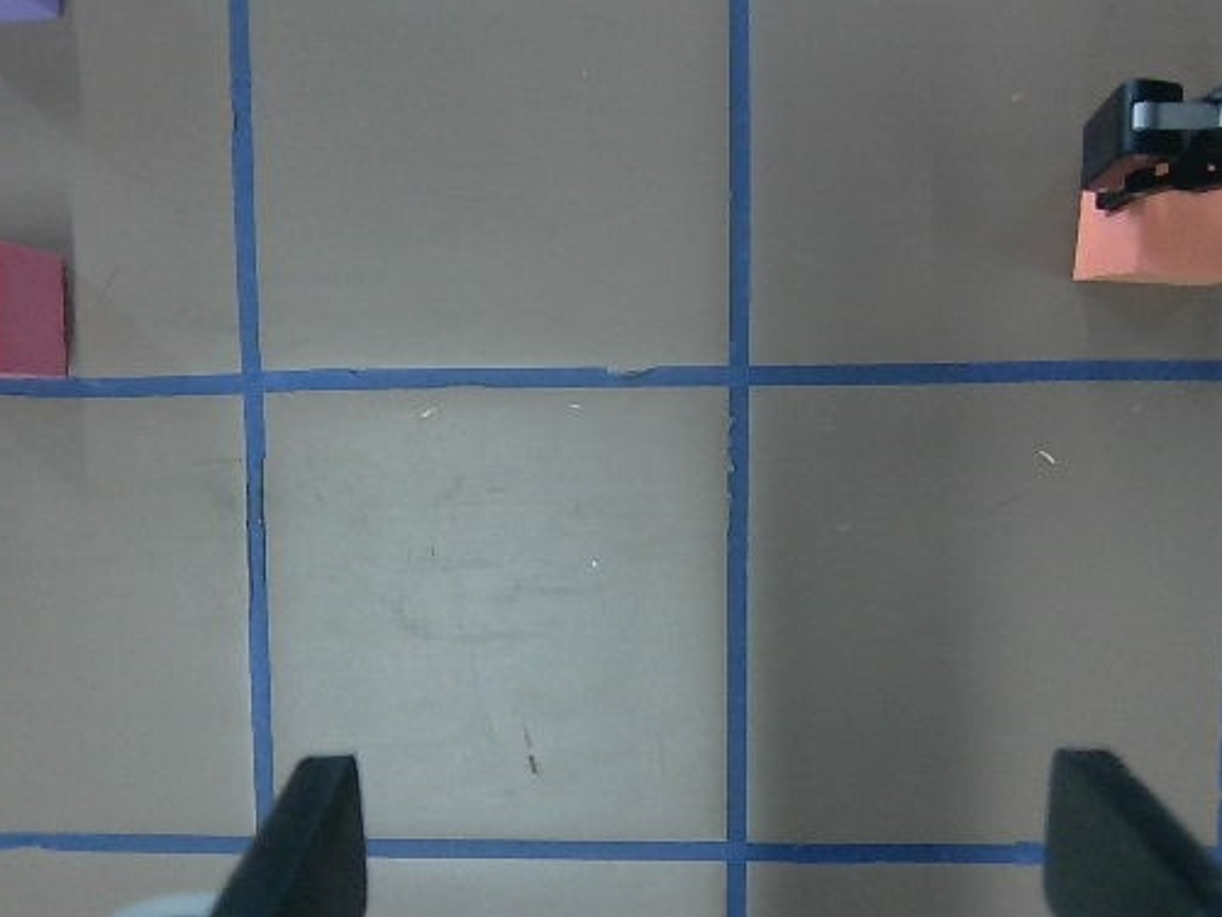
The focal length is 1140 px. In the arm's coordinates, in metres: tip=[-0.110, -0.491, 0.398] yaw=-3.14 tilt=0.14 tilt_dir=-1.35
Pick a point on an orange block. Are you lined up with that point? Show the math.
Orange block: at (1179, 240)
Where the gripper would land: (691, 517)
Offset right in the image ≈ 0.204 m
Offset up in the image ≈ 0.121 m
Image right, in the arm's axes = (cos(yaw), sin(yaw)) = (cos(-3.14), sin(-3.14)) = (-1.000, -0.002)
Image up, in the arm's axes = (-sin(yaw), cos(yaw)) = (0.002, -1.000)
Move = offset right × image right + offset up × image up = 0.204 × (-1.000, -0.002) + 0.121 × (0.002, -1.000) = (-0.204, -0.121) m
Goal = tip + move = (-0.110, -0.491) + (-0.204, -0.121) = (-0.314, -0.612) m
Length of the move = √((-0.204)² + (-0.121)²) = 0.237 m
Lined up (within 0.02 m)? 0.237 ≥ 0.02, so no
